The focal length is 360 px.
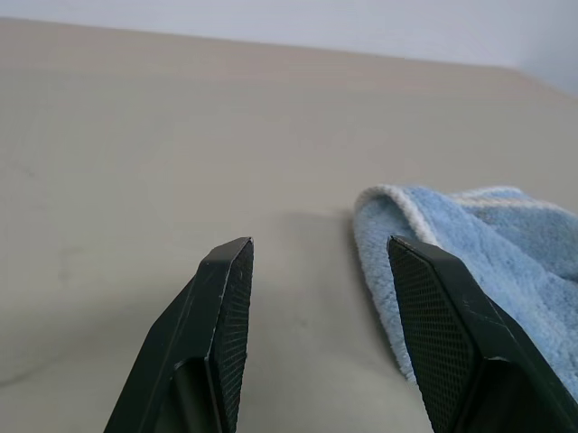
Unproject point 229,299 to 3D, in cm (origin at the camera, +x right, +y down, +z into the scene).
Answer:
(-1.2, 1.7, 7.4)

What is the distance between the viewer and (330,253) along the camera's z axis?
0.193m

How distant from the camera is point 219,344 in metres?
0.065

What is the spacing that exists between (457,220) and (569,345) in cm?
7.2

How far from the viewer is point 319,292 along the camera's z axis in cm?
17.2

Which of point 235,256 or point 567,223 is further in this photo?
point 567,223

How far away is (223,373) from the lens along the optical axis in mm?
66

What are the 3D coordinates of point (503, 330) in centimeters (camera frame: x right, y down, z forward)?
(3.8, 2.0, 6.2)

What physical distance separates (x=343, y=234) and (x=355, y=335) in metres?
0.066

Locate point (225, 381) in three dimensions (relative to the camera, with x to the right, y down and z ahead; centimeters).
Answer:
(-1.2, 3.1, 6.7)

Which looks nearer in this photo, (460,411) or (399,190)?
(460,411)

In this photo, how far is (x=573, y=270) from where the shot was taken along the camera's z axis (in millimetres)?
192

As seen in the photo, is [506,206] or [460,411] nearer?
[460,411]

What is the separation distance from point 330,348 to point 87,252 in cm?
12.2

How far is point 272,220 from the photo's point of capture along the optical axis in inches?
8.17

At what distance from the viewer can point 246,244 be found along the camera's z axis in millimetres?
98

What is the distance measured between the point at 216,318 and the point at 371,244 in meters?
0.132

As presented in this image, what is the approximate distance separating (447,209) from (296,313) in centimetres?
9.7

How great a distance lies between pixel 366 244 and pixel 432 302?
113 mm

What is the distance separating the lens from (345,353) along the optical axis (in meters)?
0.147

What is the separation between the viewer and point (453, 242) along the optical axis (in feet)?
0.579
